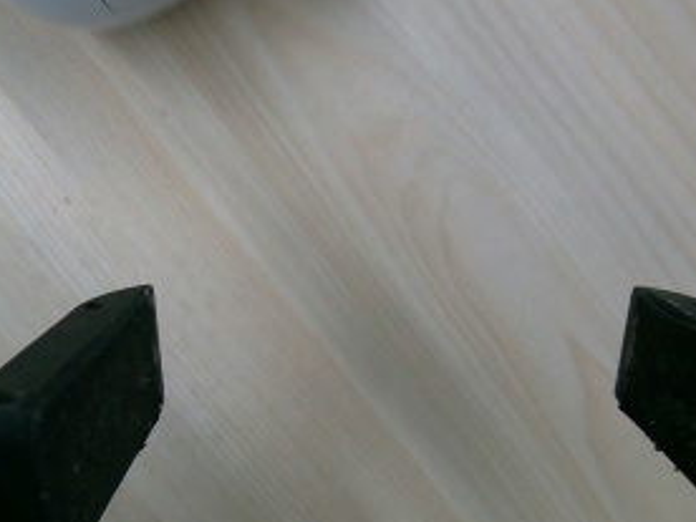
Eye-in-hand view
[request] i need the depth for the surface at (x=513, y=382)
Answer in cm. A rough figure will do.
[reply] 19 centimeters.
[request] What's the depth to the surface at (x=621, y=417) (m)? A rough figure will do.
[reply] 0.20 meters.
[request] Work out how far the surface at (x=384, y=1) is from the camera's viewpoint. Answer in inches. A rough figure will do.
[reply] 7 inches.
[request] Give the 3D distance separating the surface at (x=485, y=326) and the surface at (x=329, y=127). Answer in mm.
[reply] 87 millimeters.
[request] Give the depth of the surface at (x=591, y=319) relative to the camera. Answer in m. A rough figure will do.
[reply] 0.19 meters.
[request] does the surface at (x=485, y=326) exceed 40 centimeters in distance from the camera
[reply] No.
